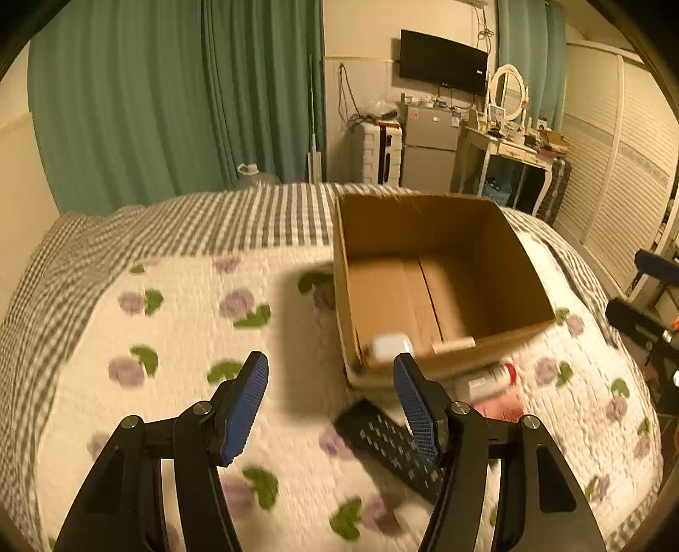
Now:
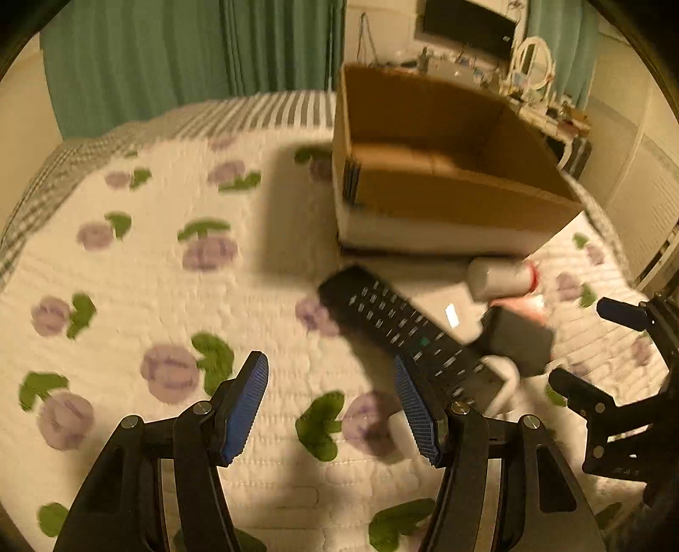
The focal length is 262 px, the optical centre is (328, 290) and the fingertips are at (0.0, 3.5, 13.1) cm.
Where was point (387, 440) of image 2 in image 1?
[394, 523]
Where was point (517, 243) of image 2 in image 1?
[496, 358]
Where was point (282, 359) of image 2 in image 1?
[314, 480]
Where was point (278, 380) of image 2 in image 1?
[313, 495]
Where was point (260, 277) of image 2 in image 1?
[286, 415]
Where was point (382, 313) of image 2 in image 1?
[386, 443]
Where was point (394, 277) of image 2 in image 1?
[393, 407]
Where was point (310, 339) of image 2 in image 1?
[333, 463]
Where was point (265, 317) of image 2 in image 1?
[296, 449]
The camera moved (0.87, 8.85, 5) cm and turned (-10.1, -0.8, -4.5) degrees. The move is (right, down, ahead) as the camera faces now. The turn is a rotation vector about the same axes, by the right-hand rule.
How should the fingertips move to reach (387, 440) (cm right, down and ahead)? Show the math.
In image 1: (394, 523)
Lens distortion: too large to triangulate
Depth by eye: about 14.6 cm
Right of the camera: about 3.8 cm
Down from the camera: about 9.7 cm
From the fingertips = (right, down, depth) - fingertips = (3.8, 9.7, 14.6) - (0.0, 3.5, 13.1) = (3.8, 6.2, 1.5) cm
If I closed now, would that point be between the fingertips? no
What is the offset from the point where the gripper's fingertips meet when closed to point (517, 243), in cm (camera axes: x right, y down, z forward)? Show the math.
In image 1: (496, 358)
Lens distortion: too large to triangulate
Depth by eye: about 19.0 cm
Right of the camera: about 17.2 cm
Down from the camera: about -4.2 cm
From the fingertips = (right, down, depth) - fingertips = (17.2, -4.2, 19.0) - (0.0, 3.5, 13.1) = (17.2, -7.7, 5.9) cm
If I closed now, would that point be between the fingertips? no
